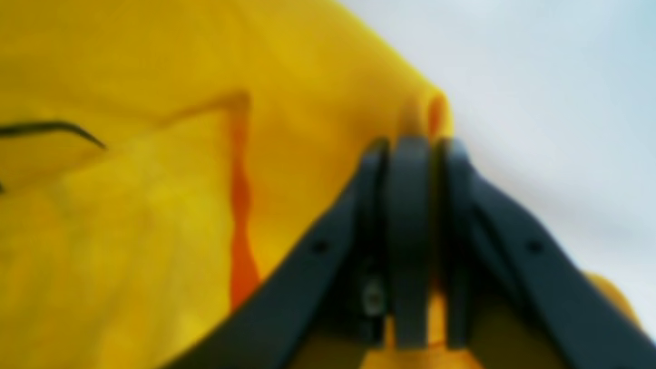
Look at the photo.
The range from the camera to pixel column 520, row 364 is 7.2 centimeters.
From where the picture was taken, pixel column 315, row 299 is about 7.4 centimeters away.
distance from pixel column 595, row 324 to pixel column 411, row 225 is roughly 3.8 centimeters
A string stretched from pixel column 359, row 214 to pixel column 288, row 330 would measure 3.1 centimeters.
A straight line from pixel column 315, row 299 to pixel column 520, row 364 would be 3.3 centimeters long.
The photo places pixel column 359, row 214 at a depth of 9.4 centimeters.
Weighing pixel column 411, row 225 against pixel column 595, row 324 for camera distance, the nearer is pixel column 595, row 324.
